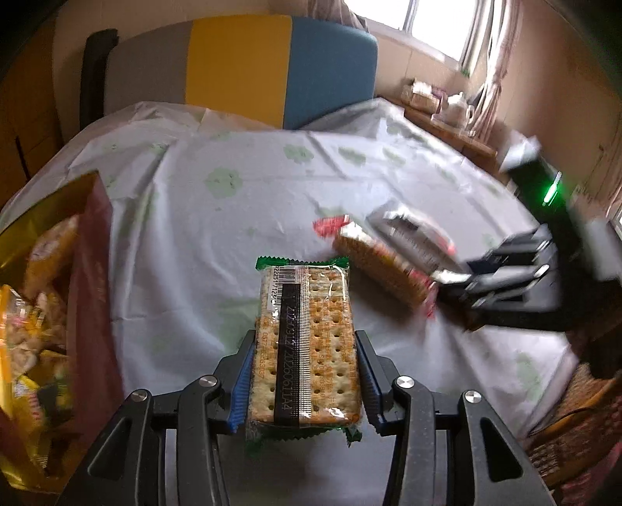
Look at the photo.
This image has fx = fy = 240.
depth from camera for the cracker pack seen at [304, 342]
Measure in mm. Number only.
109
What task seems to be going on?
Grippers seem to be picking up and moving wrapped snacks on a covered table.
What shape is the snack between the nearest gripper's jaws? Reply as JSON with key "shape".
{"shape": "rectangular"}
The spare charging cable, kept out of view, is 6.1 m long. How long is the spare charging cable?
The spare charging cable is 6.1 m long.
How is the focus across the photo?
The middle of the foreground is fairly sharp, while the right side and background are blurry.
